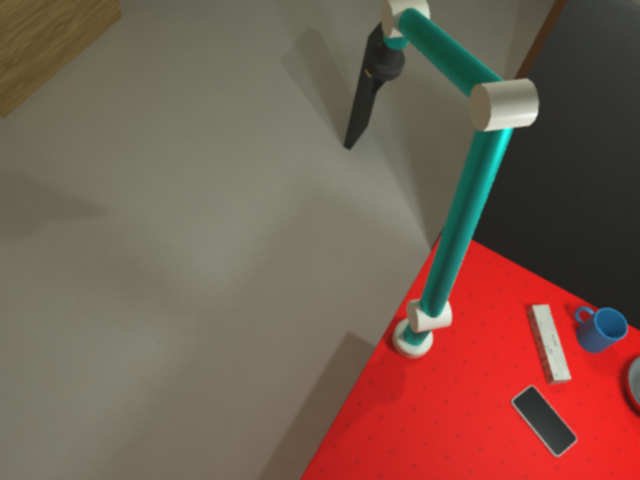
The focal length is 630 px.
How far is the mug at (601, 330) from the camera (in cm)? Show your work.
Actual size: about 10.7 cm
Edge pixels: (601, 309), (601, 352)
Size in pixels = 352 - 309 = 43 px
Distance from the camera = focal length * actual size / size in pixels = 630 * 10.7 / 43 = 156.8 cm
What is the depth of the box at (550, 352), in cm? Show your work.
Actual size: about 20.0 cm
Edge pixels: (536, 305), (560, 382)
Size in pixels = sqrt((560 - 536)^2 + (382 - 305)^2) = 81 px
Distance from the camera = focal length * actual size / size in pixels = 630 * 20.0 / 81 = 155.6 cm
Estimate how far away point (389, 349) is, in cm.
154.4
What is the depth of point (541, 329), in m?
1.576
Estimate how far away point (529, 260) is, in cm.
219.9
